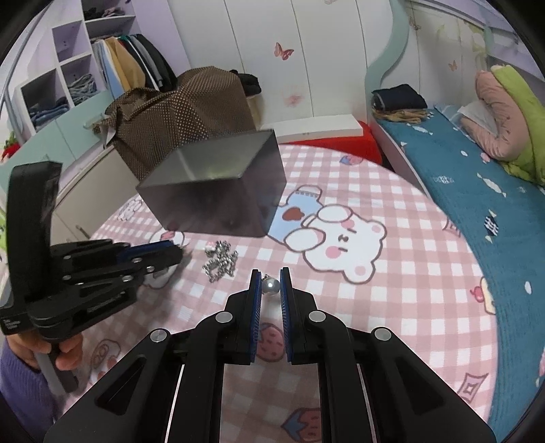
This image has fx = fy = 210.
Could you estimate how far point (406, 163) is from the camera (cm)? 74.0
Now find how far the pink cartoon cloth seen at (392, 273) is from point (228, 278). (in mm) 135
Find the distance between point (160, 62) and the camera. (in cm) 90.6
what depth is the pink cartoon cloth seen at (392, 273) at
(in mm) 141
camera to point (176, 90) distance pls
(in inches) 24.2
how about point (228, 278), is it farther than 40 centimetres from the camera no
